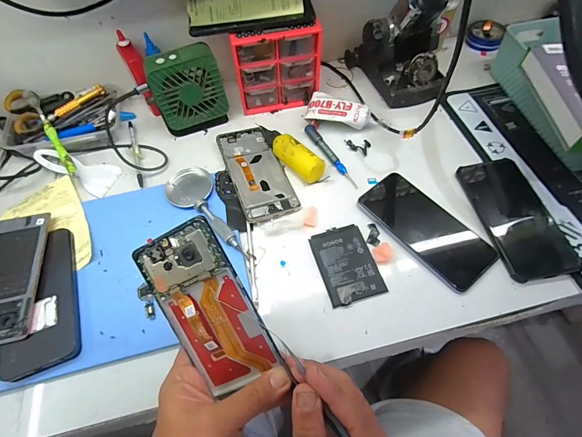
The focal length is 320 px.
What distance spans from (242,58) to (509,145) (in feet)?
1.338

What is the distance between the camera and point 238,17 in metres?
0.435

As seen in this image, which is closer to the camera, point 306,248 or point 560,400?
point 306,248

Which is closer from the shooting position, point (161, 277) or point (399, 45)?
point (161, 277)

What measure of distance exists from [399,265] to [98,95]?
0.520 meters

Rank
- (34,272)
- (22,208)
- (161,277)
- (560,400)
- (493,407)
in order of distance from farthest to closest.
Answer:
(560,400), (493,407), (22,208), (34,272), (161,277)

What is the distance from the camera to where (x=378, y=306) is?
0.360 meters

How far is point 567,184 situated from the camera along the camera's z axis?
44.0cm

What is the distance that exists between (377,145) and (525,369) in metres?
1.018

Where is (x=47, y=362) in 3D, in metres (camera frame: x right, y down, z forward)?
(-0.246, 0.145, 0.313)

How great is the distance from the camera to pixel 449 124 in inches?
19.66

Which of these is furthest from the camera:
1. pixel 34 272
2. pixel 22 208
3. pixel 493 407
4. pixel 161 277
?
pixel 493 407

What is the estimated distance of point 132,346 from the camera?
0.335 metres

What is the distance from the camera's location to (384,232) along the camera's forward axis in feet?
1.336

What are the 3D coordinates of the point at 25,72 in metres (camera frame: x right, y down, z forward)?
(-0.409, -0.224, 0.486)

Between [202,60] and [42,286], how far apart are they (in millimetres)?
341

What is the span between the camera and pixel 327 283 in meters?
0.370

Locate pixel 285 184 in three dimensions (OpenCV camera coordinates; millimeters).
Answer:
(-7, -46, 447)

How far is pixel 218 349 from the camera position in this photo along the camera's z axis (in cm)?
27.2

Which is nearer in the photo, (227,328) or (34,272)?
(227,328)

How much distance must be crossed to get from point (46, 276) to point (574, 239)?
0.627 m

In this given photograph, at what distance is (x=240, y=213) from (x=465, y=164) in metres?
0.319

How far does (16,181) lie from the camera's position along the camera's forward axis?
465mm
